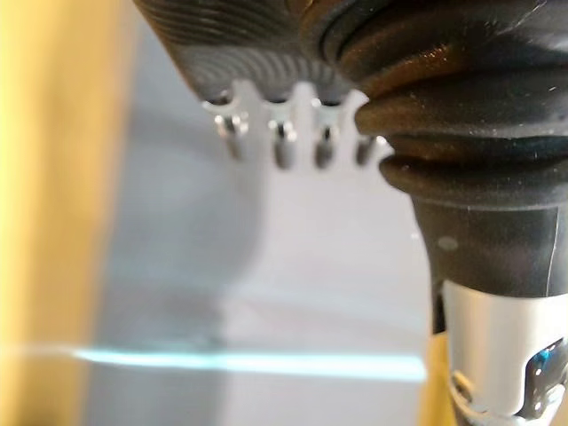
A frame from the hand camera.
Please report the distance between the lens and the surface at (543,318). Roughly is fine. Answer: Roughly 6 cm from the viewpoint.
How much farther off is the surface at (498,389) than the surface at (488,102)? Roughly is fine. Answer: 3 cm behind.
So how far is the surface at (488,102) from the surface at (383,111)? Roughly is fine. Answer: Roughly 2 cm.
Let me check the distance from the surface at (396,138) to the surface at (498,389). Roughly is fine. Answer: About 7 cm.
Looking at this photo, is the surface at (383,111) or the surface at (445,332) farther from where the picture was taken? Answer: The farther one is the surface at (445,332).
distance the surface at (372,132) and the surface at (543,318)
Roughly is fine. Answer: About 6 cm, straight-line.
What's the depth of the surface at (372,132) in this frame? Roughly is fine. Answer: 7 cm from the camera.
